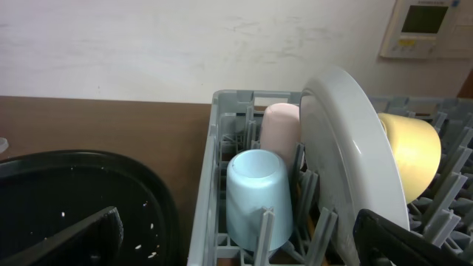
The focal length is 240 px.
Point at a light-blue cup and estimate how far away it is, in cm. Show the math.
Position in the image: (256, 172)
Edge pixels: (226, 200), (290, 200)
Size in the image = 290 - 226 = 64 px
True size ≈ 6.2 cm
Distance from the camera = focal length × true size / size in the image = 240 × 6.2 / 64 = 23.2 cm
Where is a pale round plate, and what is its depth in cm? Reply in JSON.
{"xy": [349, 154], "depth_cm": 14.2}
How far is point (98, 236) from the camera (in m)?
0.080
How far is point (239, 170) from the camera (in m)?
0.220
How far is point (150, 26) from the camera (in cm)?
53.8
